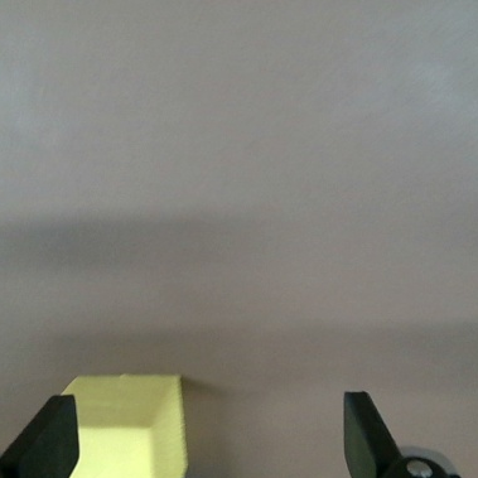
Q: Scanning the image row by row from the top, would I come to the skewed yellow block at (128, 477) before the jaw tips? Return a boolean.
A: False
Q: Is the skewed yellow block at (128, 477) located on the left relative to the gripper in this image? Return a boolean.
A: True
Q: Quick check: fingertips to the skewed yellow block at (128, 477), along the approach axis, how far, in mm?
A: 63 mm
